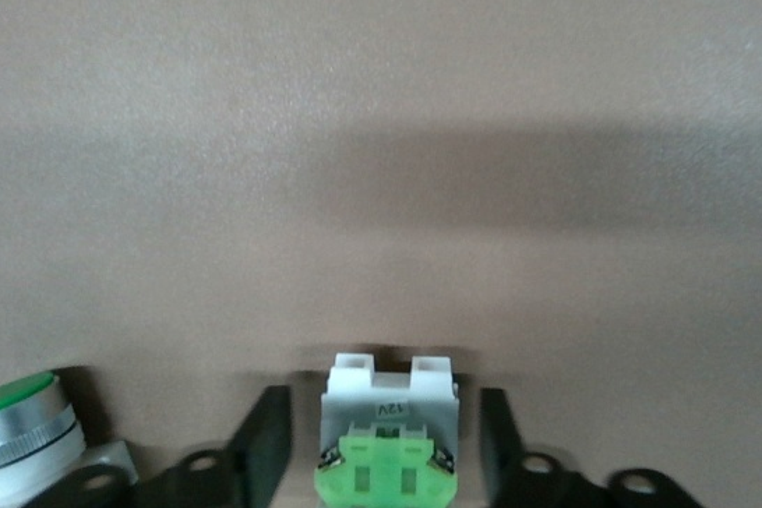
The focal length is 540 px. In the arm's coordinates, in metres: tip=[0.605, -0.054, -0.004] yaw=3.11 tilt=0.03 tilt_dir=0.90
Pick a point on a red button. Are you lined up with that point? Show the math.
Red button: pixel (387, 475)
Spot straight below the gripper: (383, 433)
Offset right in the image ≈ 0.004 m
Offset up in the image ≈ 0.004 m
Image right, in the arm's axes = (cos(yaw), sin(yaw)) = (cos(3.11), sin(3.11)) = (-1.000, 0.032)
Image up, in the arm's axes = (-sin(yaw), cos(yaw)) = (-0.032, -1.000)
Move = offset right · image right + offset up · image up = 0.004 · (-1.000, 0.032) + 0.004 · (-0.032, -1.000) = (-0.004, -0.004) m
New position = tip + move = (0.605, -0.054) + (-0.004, -0.004) = (0.601, -0.058) m
Length of the move = √((-0.004)² + (-0.004)²) = 0.006 m
Lined up (within 0.02 m)? 0.006 < 0.02, so yes
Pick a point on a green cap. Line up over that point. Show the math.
Green cap: pixel (13, 429)
Spot straight below the gripper: (383, 433)
Offset right in the image ≈ -0.096 m
Offset up in the image ≈ 0.013 m
Image right, in the arm's axes = (cos(yaw), sin(yaw)) = (cos(3.11), sin(3.11)) = (-1.000, 0.032)
Image up, in the arm's axes = (-sin(yaw), cos(yaw)) = (-0.032, -1.000)
Move = offset right · image right + offset up · image up = -0.096 · (-1.000, 0.032) + 0.013 · (-0.032, -1.000) = (0.096, -0.016) m
New position = tip + move = (0.605, -0.054) + (0.096, -0.016) = (0.701, -0.070) m
Length of the move = √(0.096² + (-0.016)²) = 0.097 m
Lined up already (within 0.02 m)? 0.097 ≥ 0.02, so no
